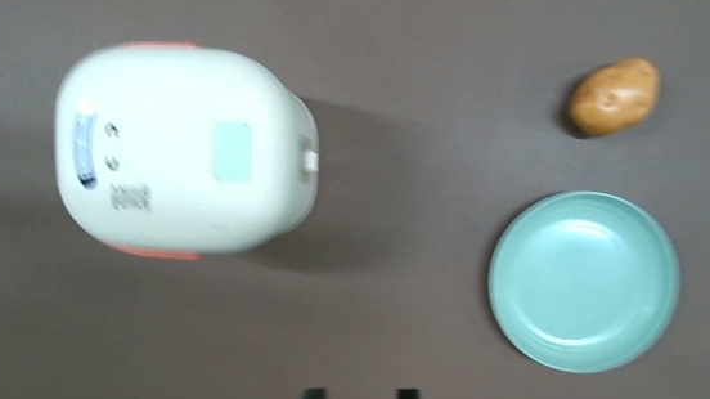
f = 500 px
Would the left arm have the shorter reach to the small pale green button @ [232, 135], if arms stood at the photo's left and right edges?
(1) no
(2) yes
2
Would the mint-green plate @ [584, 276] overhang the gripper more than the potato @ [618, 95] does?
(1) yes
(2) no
1
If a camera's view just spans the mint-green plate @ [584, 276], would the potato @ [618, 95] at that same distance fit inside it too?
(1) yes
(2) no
1
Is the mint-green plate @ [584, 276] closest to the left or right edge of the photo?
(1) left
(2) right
2
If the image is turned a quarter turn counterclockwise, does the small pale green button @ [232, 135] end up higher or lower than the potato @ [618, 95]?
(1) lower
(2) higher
1
